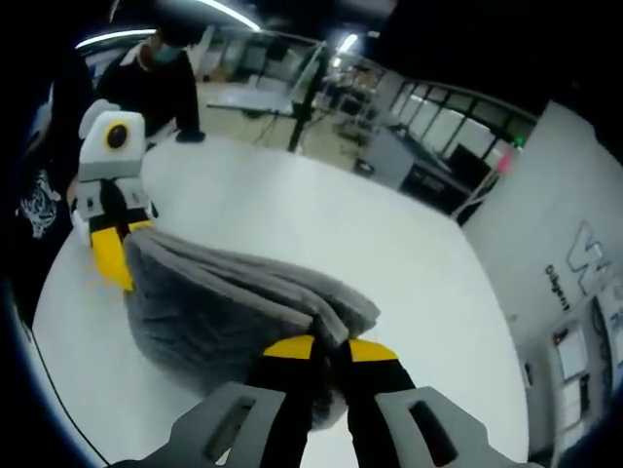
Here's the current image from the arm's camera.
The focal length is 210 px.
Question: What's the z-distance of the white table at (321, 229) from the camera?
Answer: Roughly 16.3in

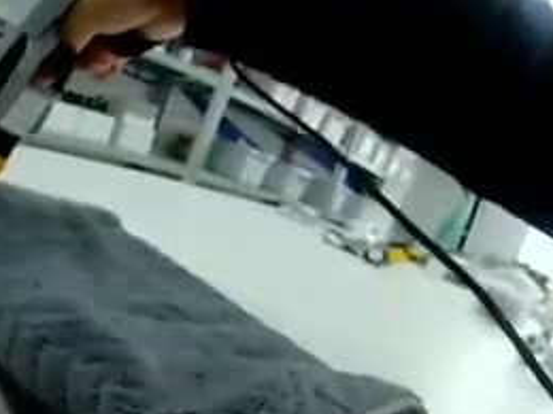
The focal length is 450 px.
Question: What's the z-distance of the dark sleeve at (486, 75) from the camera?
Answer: Roughly 8.4in

